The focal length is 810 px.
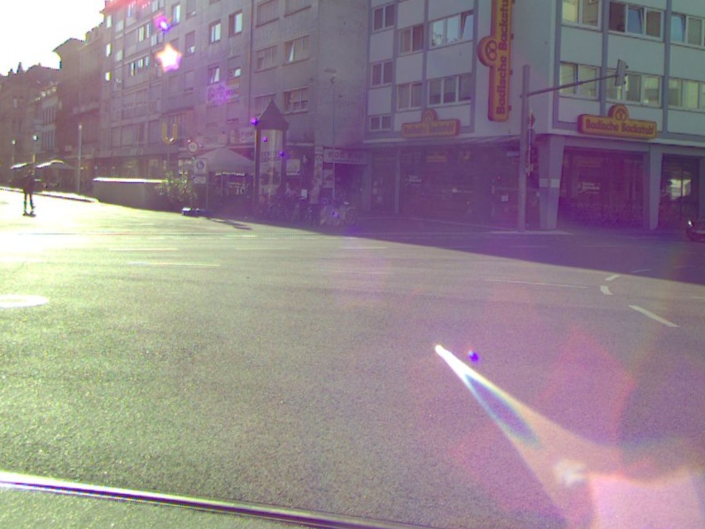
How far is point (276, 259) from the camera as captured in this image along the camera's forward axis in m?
14.6

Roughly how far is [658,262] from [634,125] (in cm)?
1736

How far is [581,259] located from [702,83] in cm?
2322

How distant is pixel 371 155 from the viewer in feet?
148

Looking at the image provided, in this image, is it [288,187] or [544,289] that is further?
[288,187]

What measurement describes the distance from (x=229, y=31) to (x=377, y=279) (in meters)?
45.2

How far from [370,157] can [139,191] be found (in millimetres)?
12971

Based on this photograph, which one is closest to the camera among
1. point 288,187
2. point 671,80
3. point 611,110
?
point 611,110

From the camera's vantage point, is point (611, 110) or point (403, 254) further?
point (611, 110)

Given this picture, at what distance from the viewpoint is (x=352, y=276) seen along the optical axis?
39.7ft

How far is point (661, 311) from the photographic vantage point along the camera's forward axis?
10153 mm

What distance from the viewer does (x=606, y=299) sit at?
1114cm

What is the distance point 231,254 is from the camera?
14.7 meters

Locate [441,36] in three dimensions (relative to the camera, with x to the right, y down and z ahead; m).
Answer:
(4.31, -10.63, 38.90)

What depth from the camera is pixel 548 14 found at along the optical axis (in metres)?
32.8

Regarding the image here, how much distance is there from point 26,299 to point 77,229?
466 inches

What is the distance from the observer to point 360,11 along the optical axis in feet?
146

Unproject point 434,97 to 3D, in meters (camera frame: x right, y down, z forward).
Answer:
(4.08, -8.13, 40.76)

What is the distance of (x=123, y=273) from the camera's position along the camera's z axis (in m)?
10.8

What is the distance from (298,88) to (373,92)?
4.45m

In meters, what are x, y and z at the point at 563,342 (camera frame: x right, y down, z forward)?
(2.01, 0.70, 8.04)

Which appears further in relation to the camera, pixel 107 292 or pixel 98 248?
pixel 98 248

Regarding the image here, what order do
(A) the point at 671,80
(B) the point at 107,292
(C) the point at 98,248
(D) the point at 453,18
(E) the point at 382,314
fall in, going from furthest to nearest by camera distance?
(D) the point at 453,18 → (A) the point at 671,80 → (C) the point at 98,248 → (B) the point at 107,292 → (E) the point at 382,314
